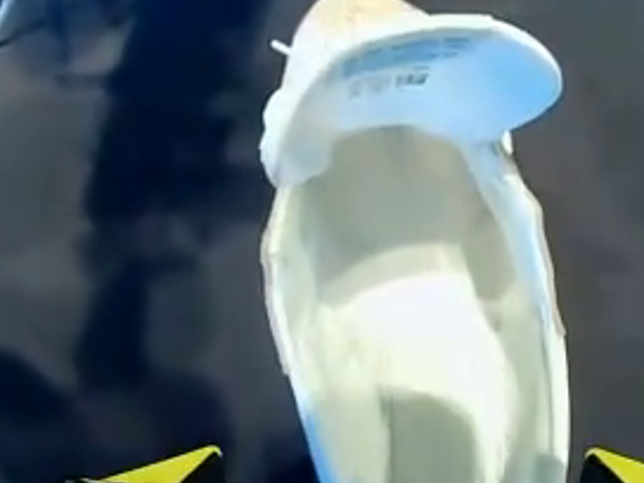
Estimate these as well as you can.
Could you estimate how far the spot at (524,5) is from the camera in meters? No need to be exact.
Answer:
~0.29 m
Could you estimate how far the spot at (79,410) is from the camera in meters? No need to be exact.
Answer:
~0.25 m
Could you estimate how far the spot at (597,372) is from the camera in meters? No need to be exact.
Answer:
~0.22 m
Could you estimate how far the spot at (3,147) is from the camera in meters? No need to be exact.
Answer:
~0.32 m
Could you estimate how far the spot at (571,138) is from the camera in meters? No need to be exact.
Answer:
~0.26 m
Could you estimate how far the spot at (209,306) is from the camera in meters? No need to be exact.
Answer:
~0.26 m
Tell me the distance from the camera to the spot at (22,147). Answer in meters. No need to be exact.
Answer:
~0.32 m
